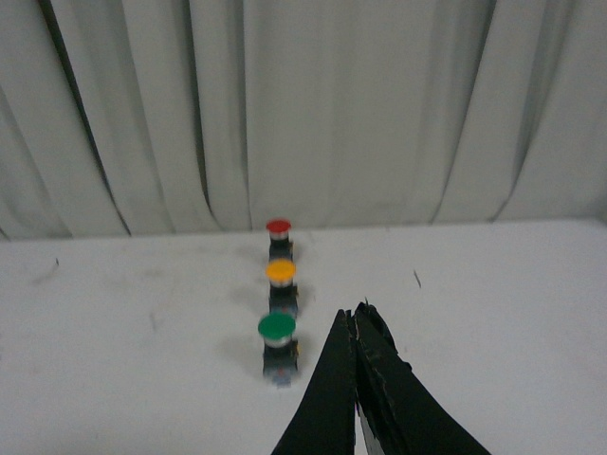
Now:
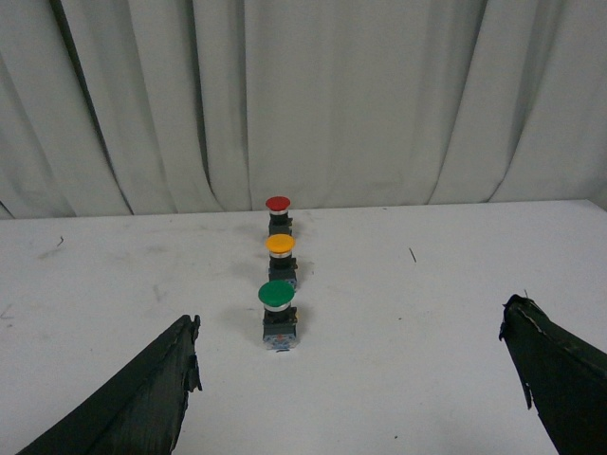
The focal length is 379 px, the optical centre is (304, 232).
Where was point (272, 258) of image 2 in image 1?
[273, 287]
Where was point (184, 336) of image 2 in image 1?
on the gripper
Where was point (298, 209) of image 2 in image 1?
[299, 230]
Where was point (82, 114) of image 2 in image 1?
[79, 135]
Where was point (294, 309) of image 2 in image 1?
[295, 342]
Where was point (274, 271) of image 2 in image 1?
[275, 300]
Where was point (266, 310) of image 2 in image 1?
[267, 345]
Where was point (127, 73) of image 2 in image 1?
[124, 94]
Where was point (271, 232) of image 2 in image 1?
[272, 257]
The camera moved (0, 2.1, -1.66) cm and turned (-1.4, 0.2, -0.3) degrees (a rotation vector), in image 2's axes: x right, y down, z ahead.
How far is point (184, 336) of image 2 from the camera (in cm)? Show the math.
Same point in image 1: it moves with the camera, so can't triangulate
Depth by eye ≈ 9.2 cm
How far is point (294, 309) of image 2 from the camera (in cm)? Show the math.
Same point in image 1: (295, 342)
Lens distortion: small
Without the rotation = (295, 342) rotated by (1.4, -0.2, 0.3) degrees = (293, 332)
Shift in y = 332 - 309 = 23 px
Pixels from centre = 332 - 232 = 100 px
Depth = (focal length · move down - pixels from centre · move ahead) / shift = (379 · 2.1 - 100 · (-1.66)) / 23 = (795.9 - (-166)) / 23 = 961.9 / 23 = 41.8 cm
